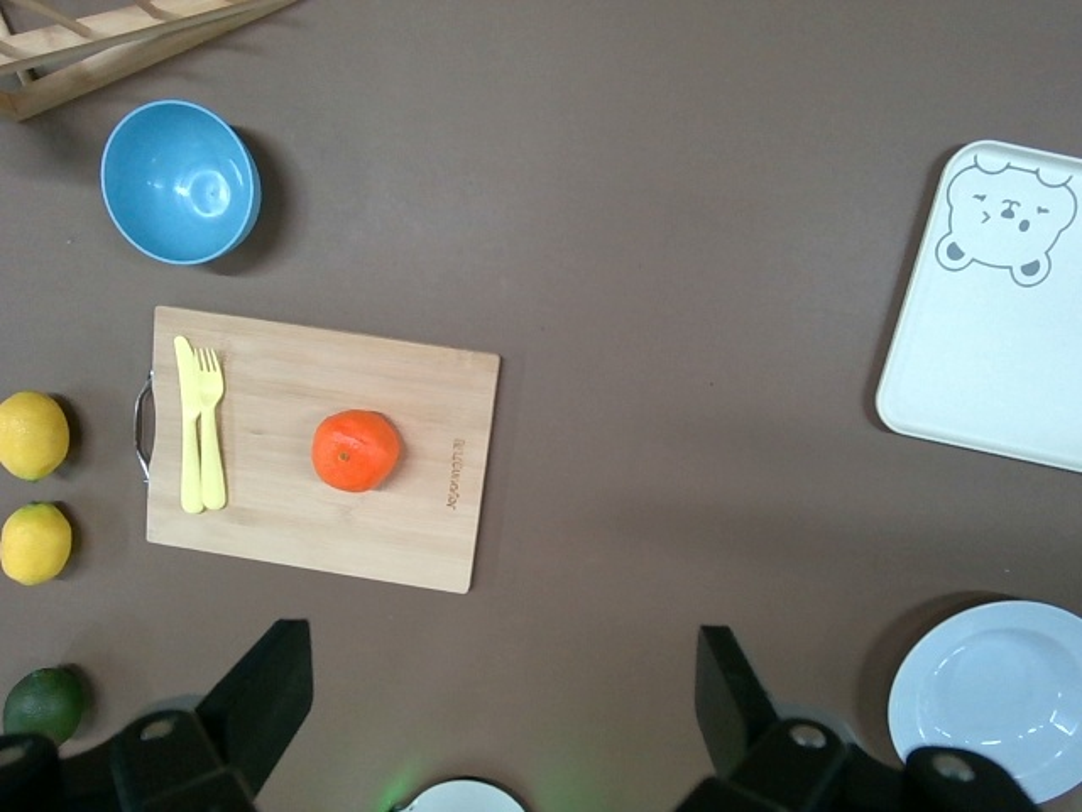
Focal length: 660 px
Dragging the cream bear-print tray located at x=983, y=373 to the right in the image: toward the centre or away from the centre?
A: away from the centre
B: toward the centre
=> A
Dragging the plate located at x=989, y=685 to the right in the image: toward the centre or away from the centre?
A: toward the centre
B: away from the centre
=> B
